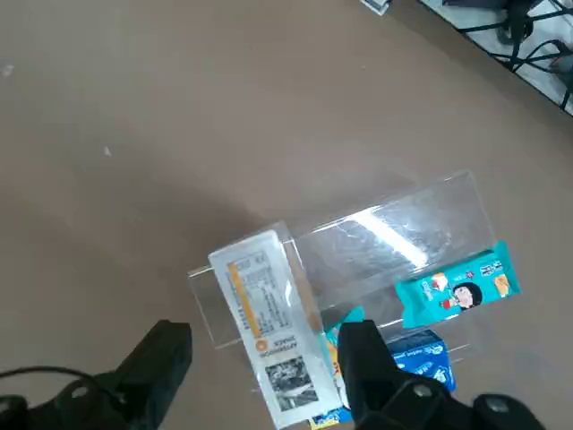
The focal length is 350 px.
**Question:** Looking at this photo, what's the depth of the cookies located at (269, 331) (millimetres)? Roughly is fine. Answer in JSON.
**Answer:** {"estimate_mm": 170}

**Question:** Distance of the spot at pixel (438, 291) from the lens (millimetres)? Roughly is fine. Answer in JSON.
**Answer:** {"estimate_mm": 352}

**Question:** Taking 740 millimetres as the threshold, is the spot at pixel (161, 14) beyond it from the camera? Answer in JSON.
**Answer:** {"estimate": false}

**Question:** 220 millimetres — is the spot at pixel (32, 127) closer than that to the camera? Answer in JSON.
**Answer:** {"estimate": false}

